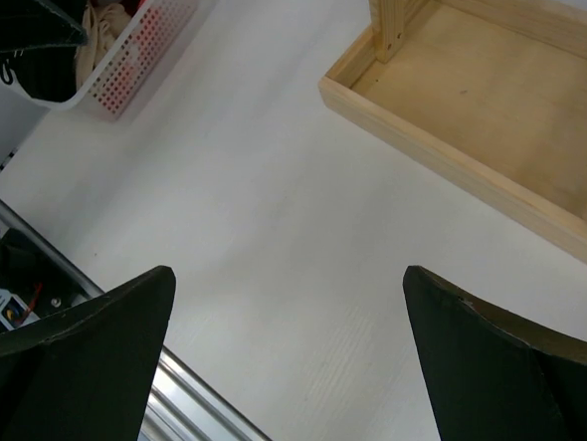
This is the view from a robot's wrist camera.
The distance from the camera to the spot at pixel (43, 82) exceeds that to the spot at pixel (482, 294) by 0.14 m.
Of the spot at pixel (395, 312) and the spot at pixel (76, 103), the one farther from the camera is the spot at pixel (76, 103).
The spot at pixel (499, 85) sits 0.49 m from the camera.
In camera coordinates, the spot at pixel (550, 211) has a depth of 0.38 m.
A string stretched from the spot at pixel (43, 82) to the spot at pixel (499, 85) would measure 0.63 m.
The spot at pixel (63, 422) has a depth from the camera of 0.08 m.
